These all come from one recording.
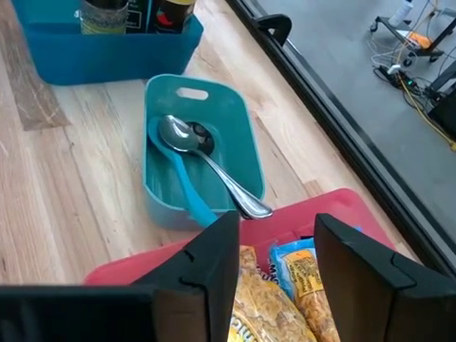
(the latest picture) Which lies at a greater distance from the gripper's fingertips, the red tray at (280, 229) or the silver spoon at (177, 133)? silver spoon
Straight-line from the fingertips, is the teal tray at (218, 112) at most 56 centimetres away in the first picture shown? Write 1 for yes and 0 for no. 1
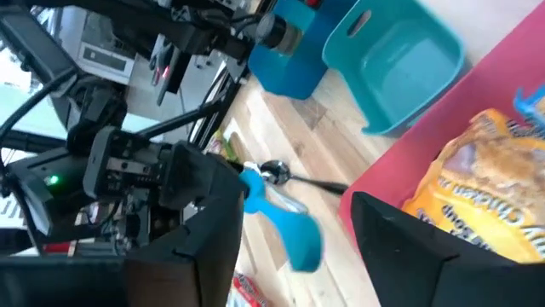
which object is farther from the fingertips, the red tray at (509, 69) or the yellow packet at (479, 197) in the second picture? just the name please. red tray
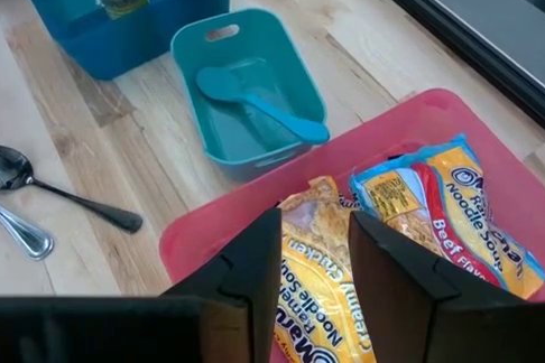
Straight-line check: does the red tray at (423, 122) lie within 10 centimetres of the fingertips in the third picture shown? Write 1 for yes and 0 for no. 0
